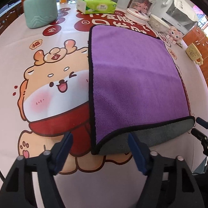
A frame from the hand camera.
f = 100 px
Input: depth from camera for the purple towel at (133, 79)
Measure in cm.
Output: 19.1 centimetres.
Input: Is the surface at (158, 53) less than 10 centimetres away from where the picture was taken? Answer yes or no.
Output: No.
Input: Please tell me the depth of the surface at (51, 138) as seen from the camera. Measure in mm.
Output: 131 millimetres.
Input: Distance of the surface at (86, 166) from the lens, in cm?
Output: 13.1 centimetres.
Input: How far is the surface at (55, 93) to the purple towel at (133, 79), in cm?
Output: 15.1 centimetres.
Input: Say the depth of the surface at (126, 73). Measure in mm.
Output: 190 millimetres.
